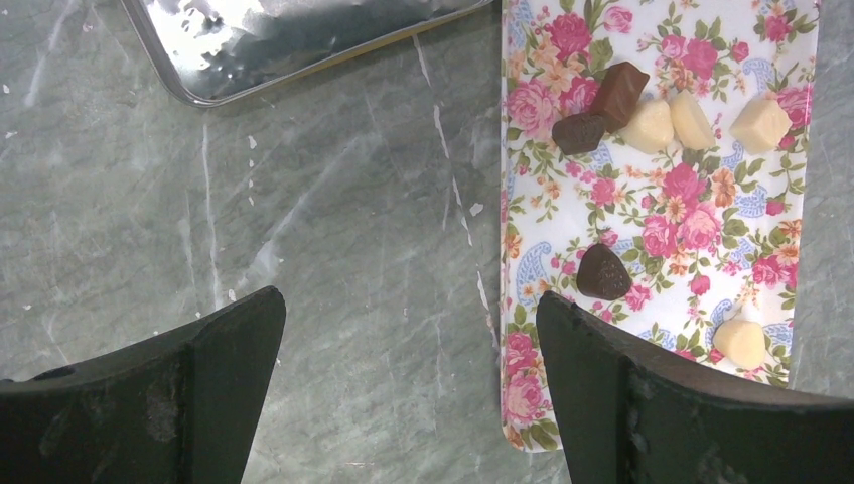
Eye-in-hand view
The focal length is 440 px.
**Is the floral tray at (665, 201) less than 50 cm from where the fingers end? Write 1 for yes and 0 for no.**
1

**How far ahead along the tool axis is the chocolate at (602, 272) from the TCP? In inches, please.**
2.9 in

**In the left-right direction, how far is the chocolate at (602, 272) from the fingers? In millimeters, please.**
right 112 mm

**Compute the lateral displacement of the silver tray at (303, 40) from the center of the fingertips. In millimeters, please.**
left 59 mm

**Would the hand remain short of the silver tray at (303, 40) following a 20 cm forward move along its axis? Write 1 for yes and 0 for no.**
0

